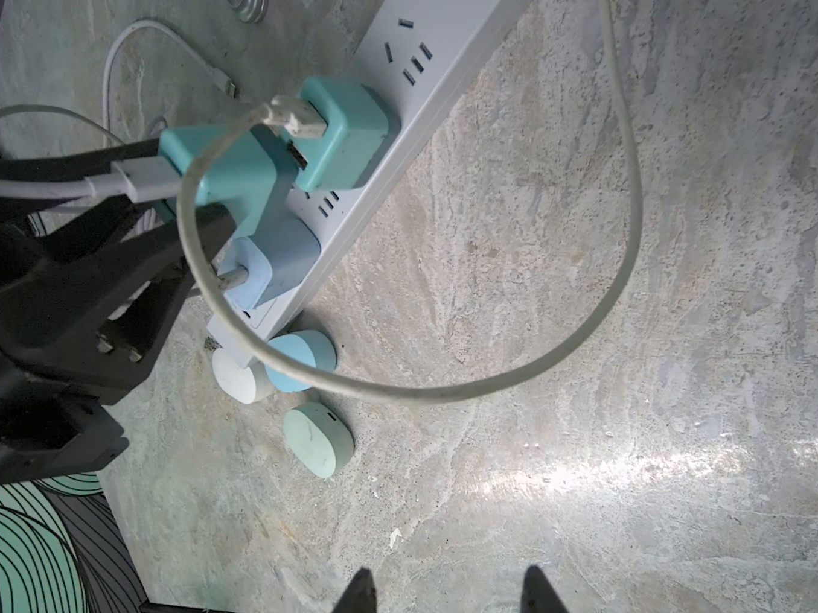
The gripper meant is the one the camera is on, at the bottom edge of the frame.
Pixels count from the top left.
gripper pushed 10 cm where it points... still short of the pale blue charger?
yes

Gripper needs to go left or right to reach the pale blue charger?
left

